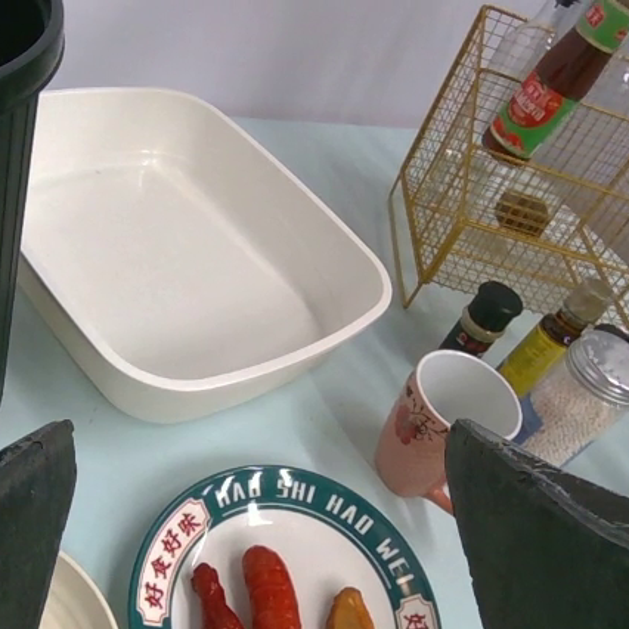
Q: Suppose the image is rotated so its right edge becomes the top edge. Would the spice jar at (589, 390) be below or above the red sausage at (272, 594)?
A: above
Q: For the longest reach from an image edge to the spice jar, should the arm enter from the right or left edge?
A: left
Q: If the image is cropped to the columns between its left edge and the red sausage's center, is the yellow-capped bottle at (536, 353)'s center inside the crop?
A: no
Q: For someone behind the camera facing the same way, is the yellow-capped bottle at (536, 353) on their right-hand side?
A: yes
Q: Suppose the picture is drawn on a screen starting at its top row. Which shows up first, the red sausage or the spice jar?
A: the spice jar
